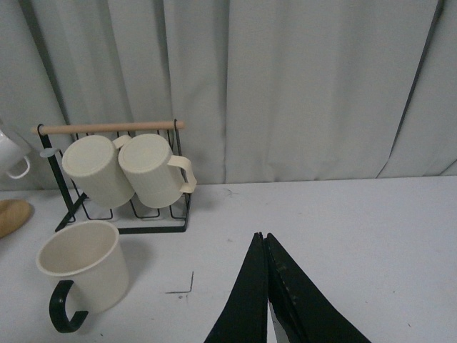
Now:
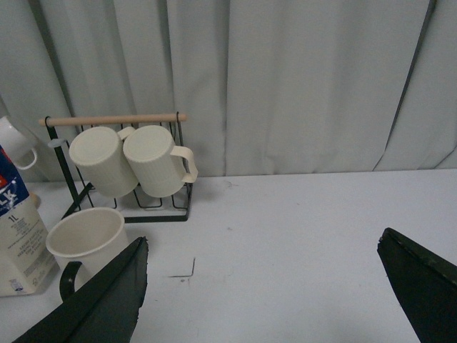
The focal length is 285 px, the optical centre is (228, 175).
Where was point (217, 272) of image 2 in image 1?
[217, 288]
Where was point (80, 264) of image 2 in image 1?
[71, 282]
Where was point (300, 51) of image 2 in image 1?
[302, 56]
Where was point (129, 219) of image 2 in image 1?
[126, 230]
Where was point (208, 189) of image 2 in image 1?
[208, 197]
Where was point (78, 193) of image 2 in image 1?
[73, 202]
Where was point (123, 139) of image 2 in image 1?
[118, 148]
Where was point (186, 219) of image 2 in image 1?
[184, 230]
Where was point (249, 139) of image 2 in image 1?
[249, 146]
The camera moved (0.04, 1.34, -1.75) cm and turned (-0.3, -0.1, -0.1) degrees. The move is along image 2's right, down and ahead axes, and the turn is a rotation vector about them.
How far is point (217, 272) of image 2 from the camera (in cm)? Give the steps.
Match in image 1: (217, 288)
Lens distortion: small
Without the rotation = (217, 288) rotated by (0.3, 0.1, 0.1) degrees = (217, 286)
Disparity in y = 286 - 272 = 14 px
Pixels from centre = 286 - 175 = 111 px
Depth = (focal length * move down - pixels from centre * move ahead) / disparity = (285 * 1.34 - 111 * (-1.75)) / 14 = (381.9 - (-194.25)) / 14 = 576.15 / 14 = 41.2 cm
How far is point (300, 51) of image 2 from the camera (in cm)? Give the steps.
Match in image 1: (302, 56)
Lens distortion: small
Without the rotation = (302, 56) rotated by (0.3, 0.1, 0.1) degrees = (303, 54)
Disparity in x = 303 - 300 = 3 px, too small to triangulate
Estimated depth: about 46.5 cm
